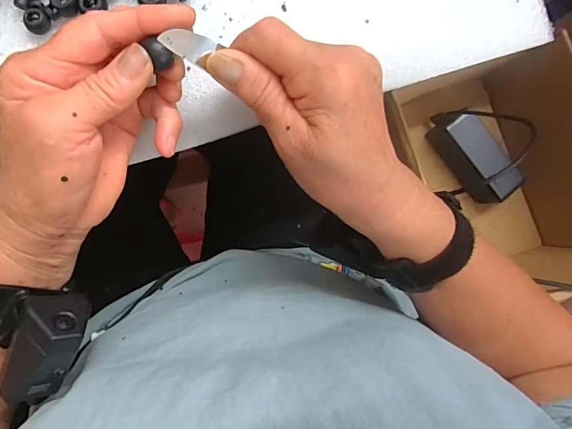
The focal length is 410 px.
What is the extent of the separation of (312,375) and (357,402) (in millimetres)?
28

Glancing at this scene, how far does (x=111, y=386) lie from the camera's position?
0.230m

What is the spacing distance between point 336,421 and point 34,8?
300 millimetres

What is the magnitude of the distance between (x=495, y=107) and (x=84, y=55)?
60.8 centimetres

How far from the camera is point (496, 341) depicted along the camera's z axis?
298 millimetres

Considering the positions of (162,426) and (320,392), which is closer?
(162,426)

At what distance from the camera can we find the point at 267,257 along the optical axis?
1.247ft

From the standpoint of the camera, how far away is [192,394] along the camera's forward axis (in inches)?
8.89

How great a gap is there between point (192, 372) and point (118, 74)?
0.174 m

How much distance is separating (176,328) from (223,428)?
0.324 feet

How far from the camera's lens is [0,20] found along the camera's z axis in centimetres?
24.7

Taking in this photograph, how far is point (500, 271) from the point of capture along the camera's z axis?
0.283 metres

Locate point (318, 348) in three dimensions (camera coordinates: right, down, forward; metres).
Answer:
(0.020, 0.085, 0.265)

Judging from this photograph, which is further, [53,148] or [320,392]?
[320,392]

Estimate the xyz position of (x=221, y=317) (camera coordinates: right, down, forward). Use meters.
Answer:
(-0.049, 0.076, 0.302)

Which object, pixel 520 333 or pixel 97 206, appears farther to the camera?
pixel 520 333

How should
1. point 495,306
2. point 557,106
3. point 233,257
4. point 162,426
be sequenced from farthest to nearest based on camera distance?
1. point 557,106
2. point 233,257
3. point 495,306
4. point 162,426

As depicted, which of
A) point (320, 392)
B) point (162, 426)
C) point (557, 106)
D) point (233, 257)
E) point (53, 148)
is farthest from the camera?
point (557, 106)

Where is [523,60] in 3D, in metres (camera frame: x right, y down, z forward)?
(0.310, -0.203, 0.554)

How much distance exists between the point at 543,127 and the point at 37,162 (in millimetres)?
596

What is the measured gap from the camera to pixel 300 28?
26.4 centimetres

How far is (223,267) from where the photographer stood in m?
0.373

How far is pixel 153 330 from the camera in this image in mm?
292
